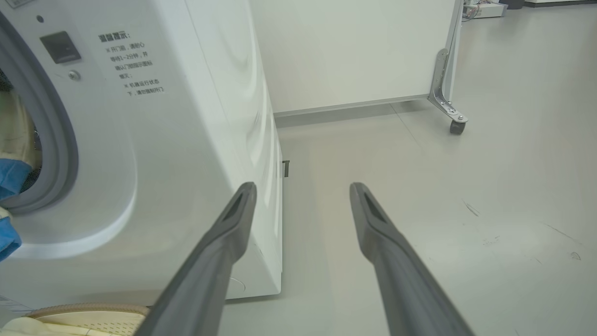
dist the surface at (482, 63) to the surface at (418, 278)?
170.1 cm
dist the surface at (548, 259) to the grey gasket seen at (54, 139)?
74.8 cm
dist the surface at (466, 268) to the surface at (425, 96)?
63.7 cm
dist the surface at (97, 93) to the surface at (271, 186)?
34.1 cm
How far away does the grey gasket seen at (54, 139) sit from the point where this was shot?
21.1 cm
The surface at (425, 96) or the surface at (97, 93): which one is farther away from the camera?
the surface at (425, 96)
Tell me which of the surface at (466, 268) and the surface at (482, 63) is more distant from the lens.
the surface at (482, 63)
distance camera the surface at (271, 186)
50.0 cm
